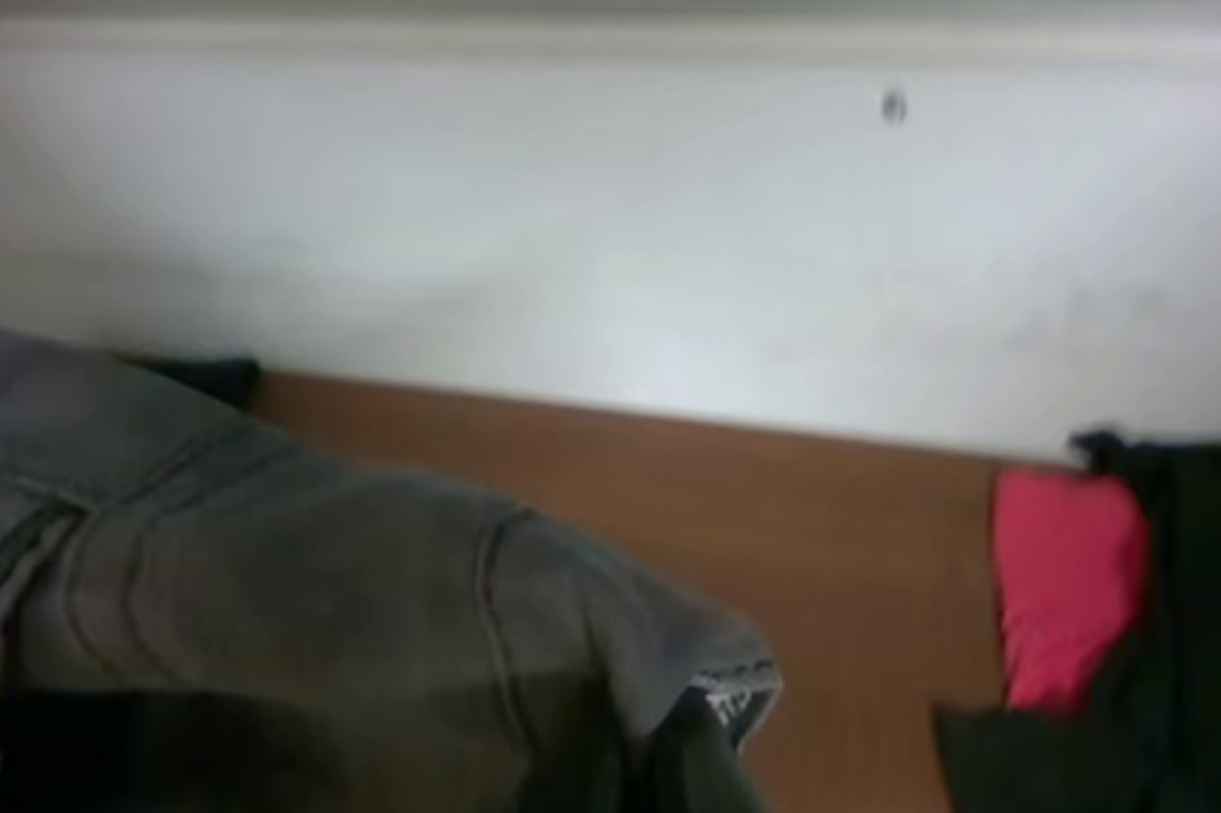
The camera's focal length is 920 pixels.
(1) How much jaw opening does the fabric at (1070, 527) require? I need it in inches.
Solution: 4.1 in or so.
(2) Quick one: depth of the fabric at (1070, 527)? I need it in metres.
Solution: The camera is 0.740 m from the fabric at (1070, 527).
